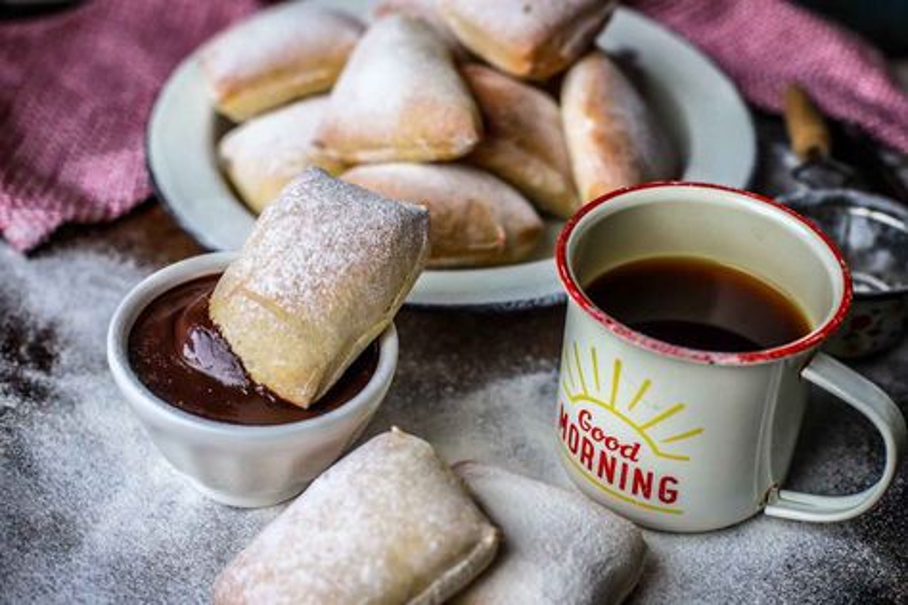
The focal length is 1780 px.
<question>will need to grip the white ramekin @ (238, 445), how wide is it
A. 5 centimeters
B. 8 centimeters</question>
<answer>B.</answer>
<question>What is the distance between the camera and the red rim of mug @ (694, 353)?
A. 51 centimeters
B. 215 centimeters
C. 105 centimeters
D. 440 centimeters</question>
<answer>A.</answer>
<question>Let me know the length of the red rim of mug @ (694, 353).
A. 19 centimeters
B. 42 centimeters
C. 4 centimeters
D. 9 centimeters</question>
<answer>D.</answer>
